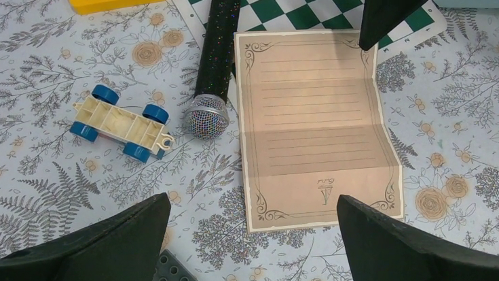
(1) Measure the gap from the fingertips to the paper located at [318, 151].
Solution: Approximately 22.8 cm
